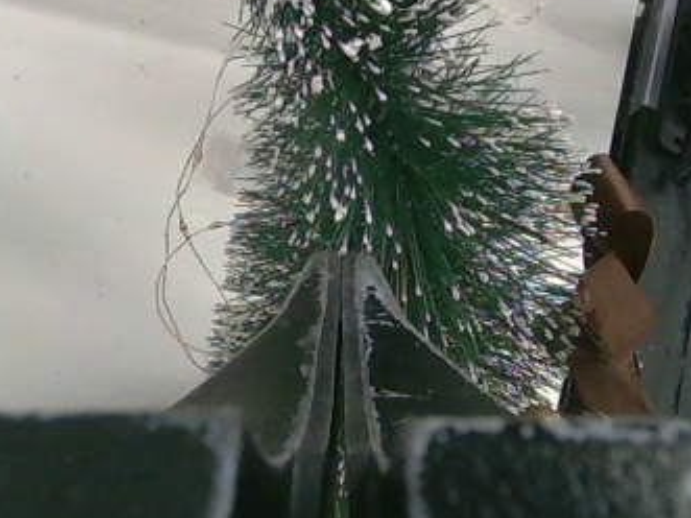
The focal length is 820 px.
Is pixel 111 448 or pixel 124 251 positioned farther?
pixel 124 251

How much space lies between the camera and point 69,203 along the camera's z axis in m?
0.478

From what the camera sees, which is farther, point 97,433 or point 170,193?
point 170,193

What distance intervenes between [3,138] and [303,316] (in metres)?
0.425

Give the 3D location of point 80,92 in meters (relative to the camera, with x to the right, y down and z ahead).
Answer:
(-0.164, -0.102, 0.496)

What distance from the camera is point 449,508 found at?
3.4cm

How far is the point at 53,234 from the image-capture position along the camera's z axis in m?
0.472

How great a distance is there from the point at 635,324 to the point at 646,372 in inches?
14.35

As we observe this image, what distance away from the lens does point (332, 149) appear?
0.501 ft

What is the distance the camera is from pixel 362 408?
8.2 centimetres

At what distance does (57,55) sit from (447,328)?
41.4 centimetres

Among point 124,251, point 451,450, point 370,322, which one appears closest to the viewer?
point 451,450

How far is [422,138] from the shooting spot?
15.3 centimetres

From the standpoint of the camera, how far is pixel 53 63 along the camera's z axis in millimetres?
497

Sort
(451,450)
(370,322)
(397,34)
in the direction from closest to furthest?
(451,450) → (370,322) → (397,34)

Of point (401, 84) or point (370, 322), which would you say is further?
point (401, 84)

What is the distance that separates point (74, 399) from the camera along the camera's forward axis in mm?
453

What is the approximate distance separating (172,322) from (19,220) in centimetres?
10.6

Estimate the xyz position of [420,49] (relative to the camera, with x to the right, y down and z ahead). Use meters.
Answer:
(0.014, -0.038, 0.144)

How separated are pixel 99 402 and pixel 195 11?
253 millimetres

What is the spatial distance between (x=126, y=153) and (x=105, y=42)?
76 millimetres

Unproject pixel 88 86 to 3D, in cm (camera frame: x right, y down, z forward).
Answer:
(-15.9, -10.7, 49.8)

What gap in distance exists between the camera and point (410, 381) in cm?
8.9
